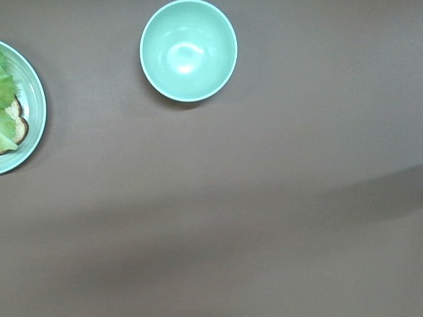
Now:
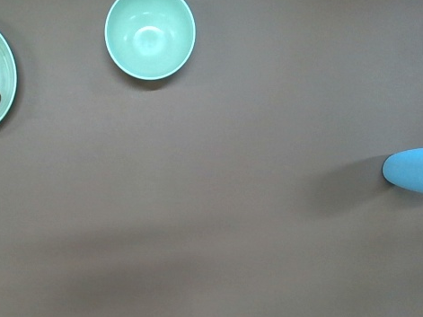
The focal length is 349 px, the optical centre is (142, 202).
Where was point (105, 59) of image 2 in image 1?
[138, 80]
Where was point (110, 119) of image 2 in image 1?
[146, 143]
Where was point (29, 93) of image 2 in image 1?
[58, 121]
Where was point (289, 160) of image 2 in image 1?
[336, 174]
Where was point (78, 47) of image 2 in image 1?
[108, 68]
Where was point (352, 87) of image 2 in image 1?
[401, 93]
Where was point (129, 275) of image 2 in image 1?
[172, 303]
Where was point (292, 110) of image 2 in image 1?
[337, 122]
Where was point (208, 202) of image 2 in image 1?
[252, 223]
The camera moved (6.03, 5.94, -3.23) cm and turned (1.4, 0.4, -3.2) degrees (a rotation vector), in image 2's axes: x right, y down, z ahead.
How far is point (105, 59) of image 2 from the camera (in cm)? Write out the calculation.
Match in image 1: (138, 80)
Lens distortion: small
Corrected for the turn = (138, 80) rotated by (-1.4, -0.4, 3.2) degrees = (142, 89)
Shift in x = 142 - 105 = 37 px
Pixels from centre = 142 - 142 = 0 px
Depth = (focal length * move right - pixels from centre * move ahead) / shift = (349 * 6.03 - 0 * (-3.23)) / 37 = (2104.47 - 0) / 37 = 2104.47 / 37 = 56.9 cm
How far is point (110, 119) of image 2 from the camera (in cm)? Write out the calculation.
Match in image 1: (146, 143)
Lens distortion: small
Corrected for the turn = (146, 143) rotated by (-1.4, -0.4, 3.2) degrees = (147, 152)
Shift in x = 147 - 110 = 37 px
Pixels from centre = 147 - 142 = 5 px
Depth = (focal length * move right - pixels from centre * move ahead) / shift = (349 * 6.03 - 5 * (-3.23)) / 37 = (2104.47 - (-16.15)) / 37 = 2120.62 / 37 = 57.3 cm
